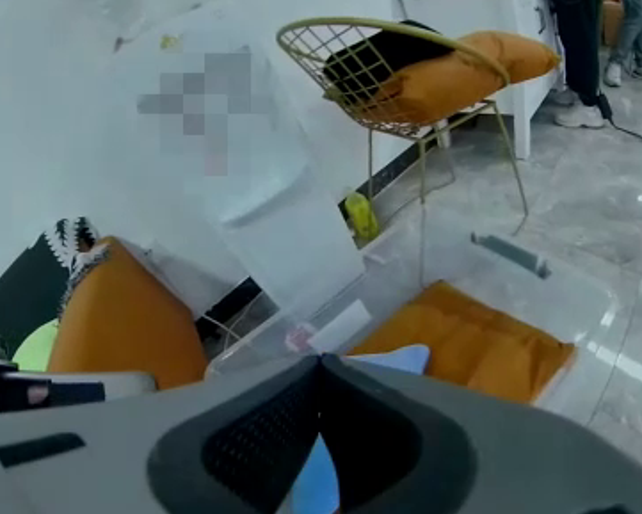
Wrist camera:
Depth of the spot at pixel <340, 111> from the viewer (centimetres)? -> 89.7cm
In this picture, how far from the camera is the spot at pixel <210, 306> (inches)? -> 36.8in
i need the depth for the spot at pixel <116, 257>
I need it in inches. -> 23.3in
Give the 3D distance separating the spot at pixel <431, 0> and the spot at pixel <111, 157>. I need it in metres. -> 1.228m
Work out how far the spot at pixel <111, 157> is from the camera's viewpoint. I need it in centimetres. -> 57.9cm
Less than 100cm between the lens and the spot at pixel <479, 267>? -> yes
